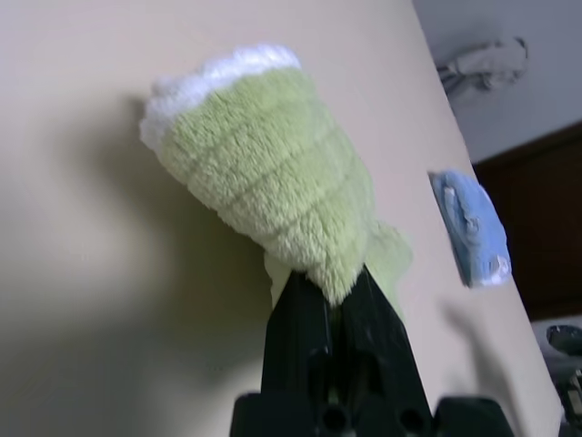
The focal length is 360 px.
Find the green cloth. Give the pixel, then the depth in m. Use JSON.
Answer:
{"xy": [273, 182], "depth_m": 0.094}

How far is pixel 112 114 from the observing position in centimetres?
14.9

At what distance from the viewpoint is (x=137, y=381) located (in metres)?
0.127

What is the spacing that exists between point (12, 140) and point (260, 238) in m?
0.094

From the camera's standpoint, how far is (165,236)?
151 millimetres

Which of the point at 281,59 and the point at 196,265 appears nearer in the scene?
the point at 281,59

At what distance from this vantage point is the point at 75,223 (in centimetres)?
12.7

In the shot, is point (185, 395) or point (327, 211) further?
point (185, 395)

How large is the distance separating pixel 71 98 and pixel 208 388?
128 millimetres

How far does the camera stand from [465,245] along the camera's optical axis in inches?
17.01

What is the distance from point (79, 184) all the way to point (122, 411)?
82 mm

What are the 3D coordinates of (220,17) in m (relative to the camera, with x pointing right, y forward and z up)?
(-0.044, 0.222, 0.128)

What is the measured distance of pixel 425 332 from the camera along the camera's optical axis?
31.5 cm

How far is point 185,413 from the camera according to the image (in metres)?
0.137

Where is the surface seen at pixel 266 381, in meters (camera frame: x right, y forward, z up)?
(-0.005, 0.072, -0.032)

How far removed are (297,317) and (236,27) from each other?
0.704 ft

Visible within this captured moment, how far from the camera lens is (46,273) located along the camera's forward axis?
116mm

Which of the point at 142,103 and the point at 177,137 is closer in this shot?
the point at 177,137
